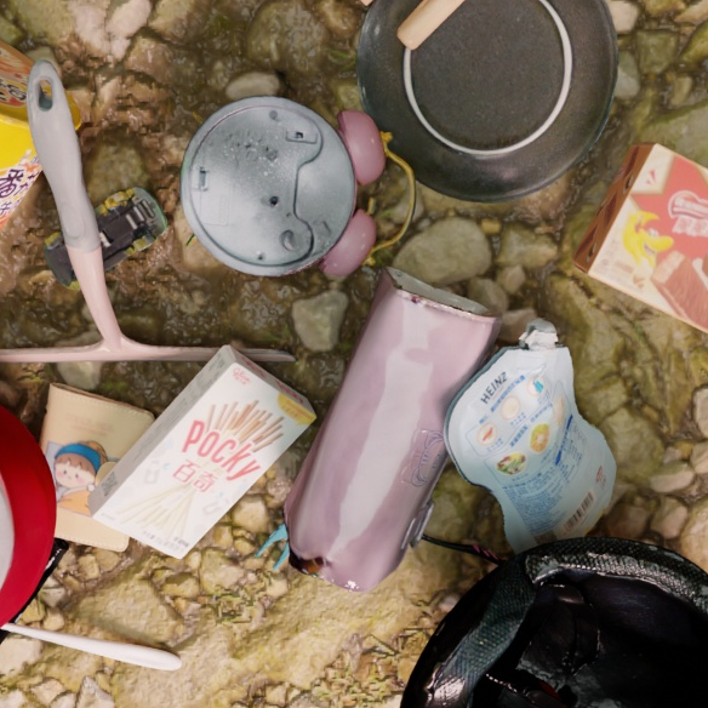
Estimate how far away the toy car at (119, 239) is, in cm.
77.9
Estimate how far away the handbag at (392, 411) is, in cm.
74.9
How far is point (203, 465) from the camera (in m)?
0.790
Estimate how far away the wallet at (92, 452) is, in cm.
83.0
